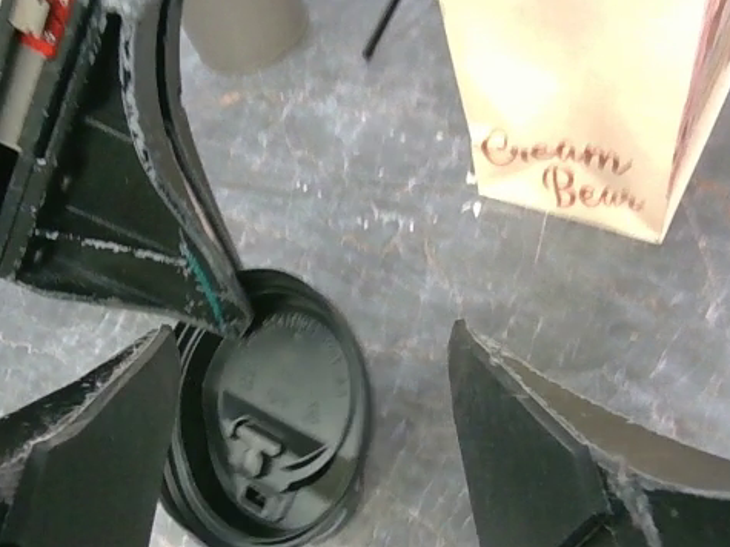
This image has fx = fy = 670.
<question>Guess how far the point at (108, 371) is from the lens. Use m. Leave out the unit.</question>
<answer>0.112</answer>
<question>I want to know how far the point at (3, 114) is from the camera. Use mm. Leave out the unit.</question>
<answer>159</answer>
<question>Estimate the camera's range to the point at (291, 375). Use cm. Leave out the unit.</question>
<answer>22.4</answer>
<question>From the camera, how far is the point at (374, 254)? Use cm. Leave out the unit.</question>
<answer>42.9</answer>
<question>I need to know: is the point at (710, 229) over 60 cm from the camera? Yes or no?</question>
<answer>no</answer>
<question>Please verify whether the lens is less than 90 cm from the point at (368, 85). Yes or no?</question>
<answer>yes</answer>
